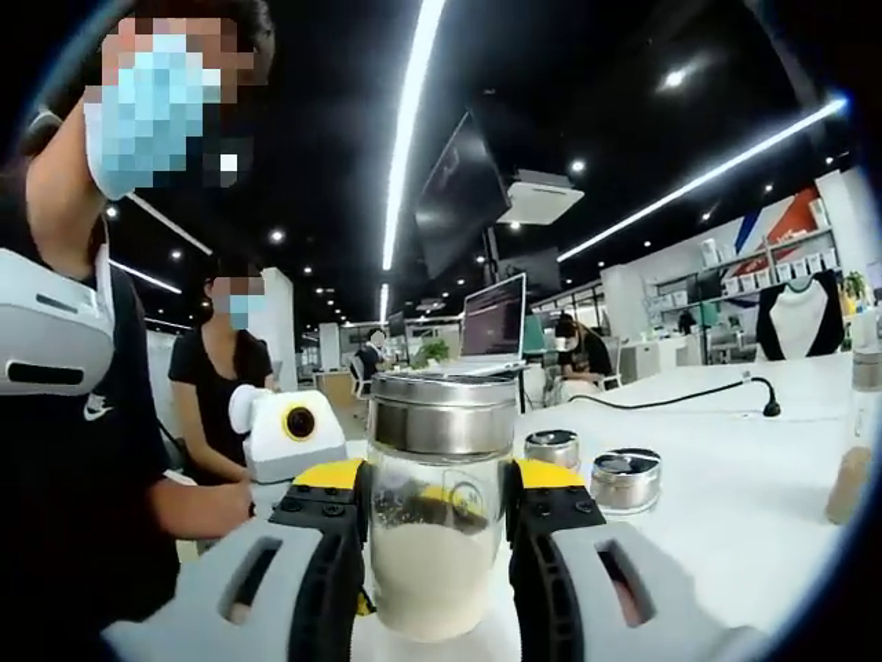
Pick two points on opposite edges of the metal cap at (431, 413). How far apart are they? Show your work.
True size ~ 4.7 cm
Edge pixels: (371, 411), (514, 418)
Size in the image = sqrt((514 - 371)**2 + (418 - 411)**2) = 143 px
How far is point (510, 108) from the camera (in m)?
2.067
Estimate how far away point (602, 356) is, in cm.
208.3
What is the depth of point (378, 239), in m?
4.484
